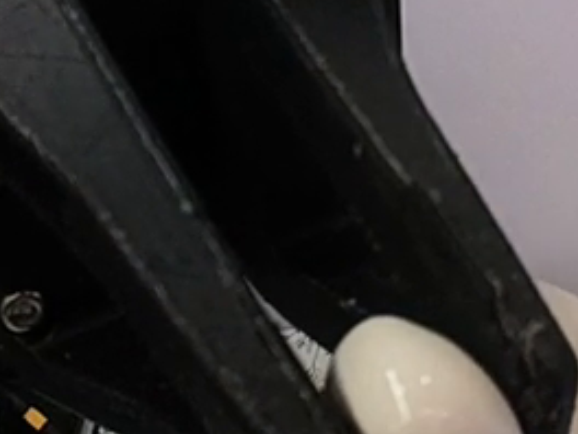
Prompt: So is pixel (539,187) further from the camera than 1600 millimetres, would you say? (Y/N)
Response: N

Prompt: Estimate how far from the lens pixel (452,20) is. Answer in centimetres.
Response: 71.7 centimetres

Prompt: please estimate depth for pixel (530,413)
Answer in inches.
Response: 2.4 inches

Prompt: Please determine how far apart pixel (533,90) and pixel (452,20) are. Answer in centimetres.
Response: 11.8 centimetres

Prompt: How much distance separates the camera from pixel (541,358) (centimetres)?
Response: 6.2 centimetres

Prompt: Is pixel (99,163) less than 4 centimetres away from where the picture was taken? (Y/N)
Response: N

